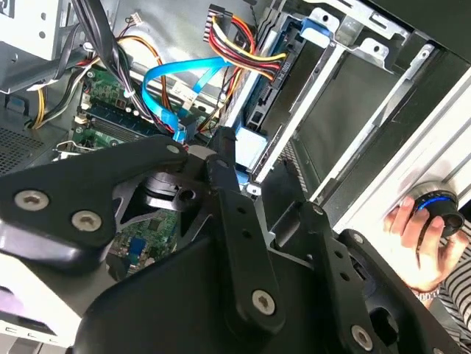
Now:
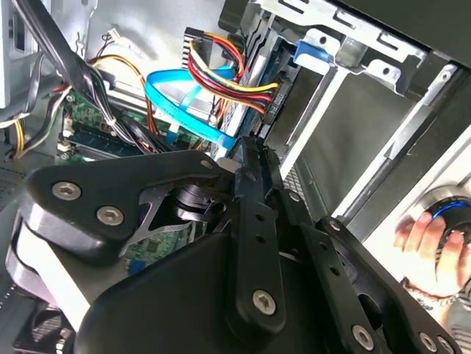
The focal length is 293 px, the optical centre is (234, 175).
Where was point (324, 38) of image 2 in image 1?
[326, 17]
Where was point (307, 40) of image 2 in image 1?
[312, 17]
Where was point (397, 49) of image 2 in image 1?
[386, 27]
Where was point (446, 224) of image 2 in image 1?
[430, 215]
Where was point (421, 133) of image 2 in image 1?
[403, 103]
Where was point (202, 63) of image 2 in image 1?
[222, 35]
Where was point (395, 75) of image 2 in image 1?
[384, 53]
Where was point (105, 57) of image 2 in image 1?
[127, 37]
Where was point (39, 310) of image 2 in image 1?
hidden
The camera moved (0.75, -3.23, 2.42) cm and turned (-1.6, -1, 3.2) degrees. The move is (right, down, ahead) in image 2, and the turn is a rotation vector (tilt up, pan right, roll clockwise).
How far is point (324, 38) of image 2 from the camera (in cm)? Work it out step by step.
Match in image 1: (326, 17)
Lens distortion: small
Corrected for the turn = (326, 17) rotated by (1.6, 1, -3.2) degrees = (324, 0)
Shift in y = 0 - 38 = -38 px
Pixels from centre = 0 - 175 = -175 px
Depth = (focal length * move down - pixels from centre * move ahead) / shift = (293 * (-3.23) - (-175) * 2.42) / (-38) = (-946.39 - (-423.5)) / (-38) = -522.89 / (-38) = 13.8 cm
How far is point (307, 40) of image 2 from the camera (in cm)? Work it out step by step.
Match in image 1: (312, 17)
Lens distortion: small
Corrected for the turn = (312, 17) rotated by (1.6, 1, -3.2) degrees = (309, 1)
Shift in y = 1 - 40 = -39 px
Pixels from centre = 1 - 175 = -174 px
Depth = (focal length * move down - pixels from centre * move ahead) / shift = (293 * (-3.23) - (-174) * 2.42) / (-39) = (-946.39 - (-421.08)) / (-39) = -525.31 / (-39) = 13.5 cm
